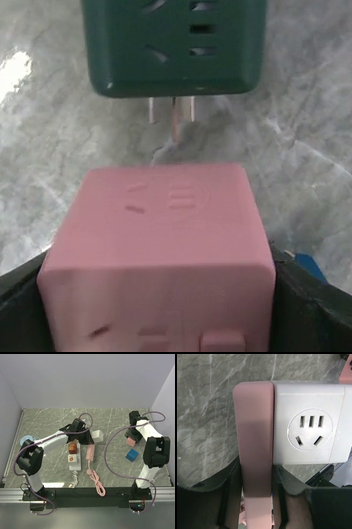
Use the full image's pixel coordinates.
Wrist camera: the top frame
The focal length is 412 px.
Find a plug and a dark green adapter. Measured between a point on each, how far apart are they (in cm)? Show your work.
Plug: pixel (156, 296), depth ≈ 10.3 cm
Dark green adapter: pixel (173, 19), depth ≈ 11.8 cm
Offset in the image plane ≈ 7.6 cm
Depth offset = 11.8 - 10.3 = 1.5 cm
Straight-line distance = √(offset in the image plane² + depth offset²) = √(7.6² + 1.5²) = 7.7 cm
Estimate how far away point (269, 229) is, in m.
0.228
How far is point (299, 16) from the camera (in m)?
0.178
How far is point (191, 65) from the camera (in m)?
0.124
